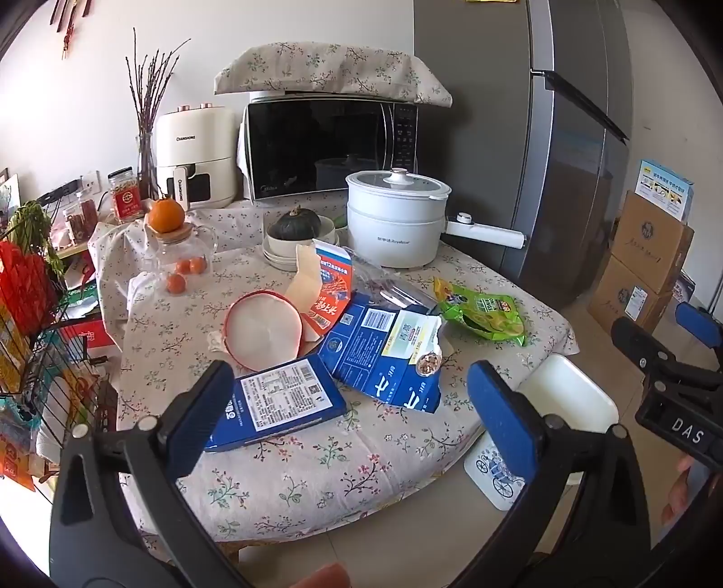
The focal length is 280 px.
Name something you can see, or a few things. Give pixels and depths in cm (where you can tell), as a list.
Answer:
- air fryer (194,154): 57.9 cm
- torn orange carton (326,285): 44.0 cm
- wire rack (41,344)
- clear plastic bottle (393,292)
- torn blue carton (384,353): 34.9 cm
- flat blue box (280,403): 29.5 cm

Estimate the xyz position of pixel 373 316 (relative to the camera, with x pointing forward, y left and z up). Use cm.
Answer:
(39.3, -3.4, -4.6)

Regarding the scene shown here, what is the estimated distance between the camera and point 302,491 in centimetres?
22.7

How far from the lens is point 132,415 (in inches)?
10.37

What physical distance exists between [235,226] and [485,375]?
0.71 m

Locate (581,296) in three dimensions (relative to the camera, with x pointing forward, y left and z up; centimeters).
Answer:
(103.2, -115.7, -6.2)

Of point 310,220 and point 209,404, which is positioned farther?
point 310,220

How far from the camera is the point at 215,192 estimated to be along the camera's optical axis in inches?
26.11

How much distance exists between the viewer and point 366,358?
0.36 metres

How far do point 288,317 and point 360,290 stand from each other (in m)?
0.12

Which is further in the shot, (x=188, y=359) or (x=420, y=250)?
(x=420, y=250)

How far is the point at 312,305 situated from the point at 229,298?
7.39 inches

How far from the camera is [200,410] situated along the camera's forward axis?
0.08m

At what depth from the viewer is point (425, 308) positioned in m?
0.38

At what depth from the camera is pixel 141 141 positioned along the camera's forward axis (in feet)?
1.93

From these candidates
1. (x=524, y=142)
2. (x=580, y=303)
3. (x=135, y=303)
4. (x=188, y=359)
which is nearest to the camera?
(x=188, y=359)

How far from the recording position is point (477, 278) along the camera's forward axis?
1.923 ft

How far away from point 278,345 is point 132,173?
70.4cm
